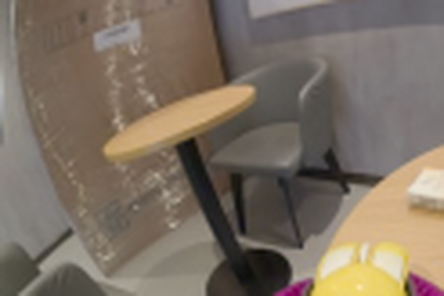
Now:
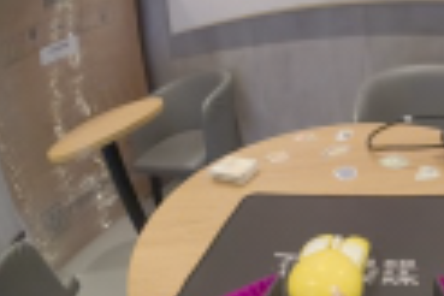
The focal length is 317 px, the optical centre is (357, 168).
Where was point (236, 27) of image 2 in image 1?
[330, 10]
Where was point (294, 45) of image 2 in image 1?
[400, 31]
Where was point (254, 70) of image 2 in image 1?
[353, 58]
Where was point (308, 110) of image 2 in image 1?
[415, 103]
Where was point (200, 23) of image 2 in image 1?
[286, 6]
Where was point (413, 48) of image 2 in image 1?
out of view
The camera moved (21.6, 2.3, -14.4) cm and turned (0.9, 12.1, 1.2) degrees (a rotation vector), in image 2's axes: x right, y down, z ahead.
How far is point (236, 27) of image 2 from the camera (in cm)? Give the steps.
Same point in image 1: (330, 10)
Lens distortion: too large to triangulate
Estimated depth ≈ 149.8 cm
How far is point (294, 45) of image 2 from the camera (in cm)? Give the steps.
Same point in image 1: (400, 31)
Lens distortion: too large to triangulate
Estimated depth ≈ 148.4 cm
